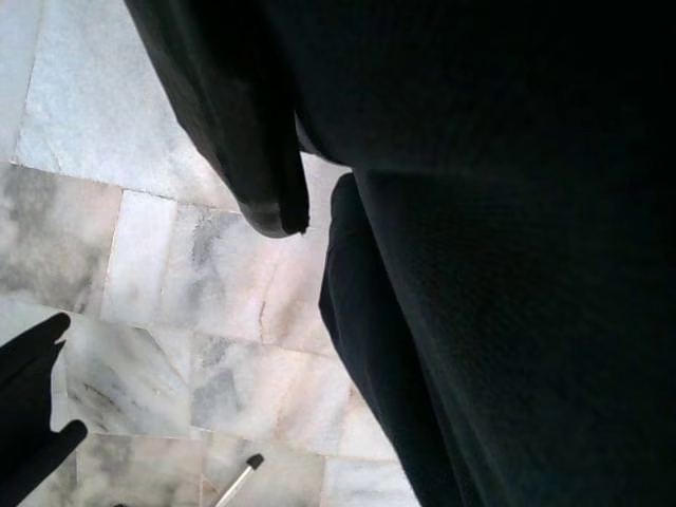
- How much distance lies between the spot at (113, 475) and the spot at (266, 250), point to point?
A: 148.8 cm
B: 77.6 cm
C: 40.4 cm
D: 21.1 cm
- B: 77.6 cm
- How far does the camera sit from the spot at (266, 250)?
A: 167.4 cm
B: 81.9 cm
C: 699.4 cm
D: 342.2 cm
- B: 81.9 cm
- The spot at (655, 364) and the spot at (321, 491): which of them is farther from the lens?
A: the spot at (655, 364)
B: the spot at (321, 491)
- B: the spot at (321, 491)
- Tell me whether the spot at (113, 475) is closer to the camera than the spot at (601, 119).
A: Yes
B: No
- B: No
